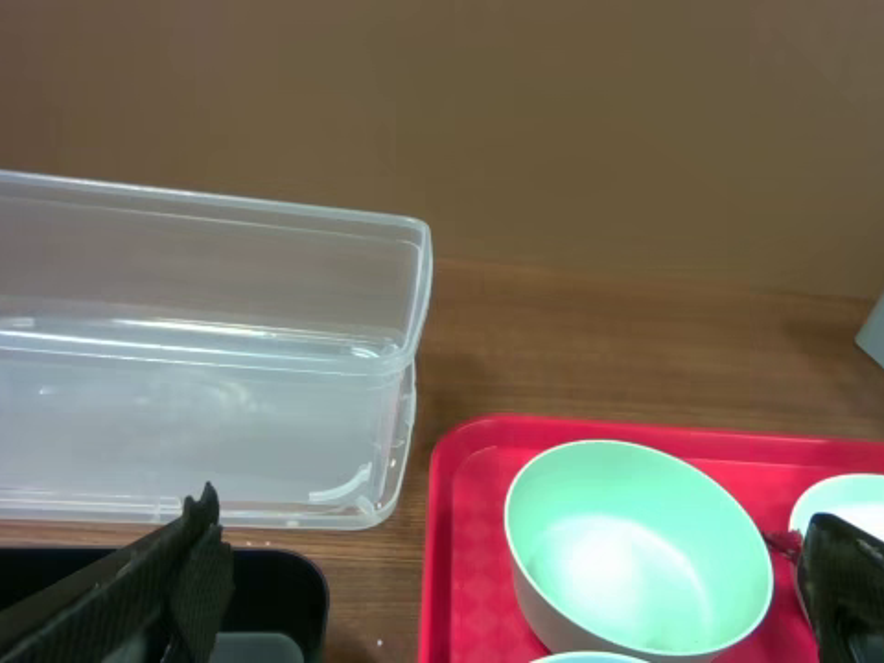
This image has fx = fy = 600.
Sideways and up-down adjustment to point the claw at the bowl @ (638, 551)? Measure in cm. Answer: 6.5 cm to the right, then 16.9 cm down
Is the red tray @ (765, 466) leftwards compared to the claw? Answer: no
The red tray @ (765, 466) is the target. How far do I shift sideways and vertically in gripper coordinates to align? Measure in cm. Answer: 16.6 cm to the right, then 18.1 cm down
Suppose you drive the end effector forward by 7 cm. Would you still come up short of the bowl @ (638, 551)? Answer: yes
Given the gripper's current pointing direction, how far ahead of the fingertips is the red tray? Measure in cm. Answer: around 24.6 cm
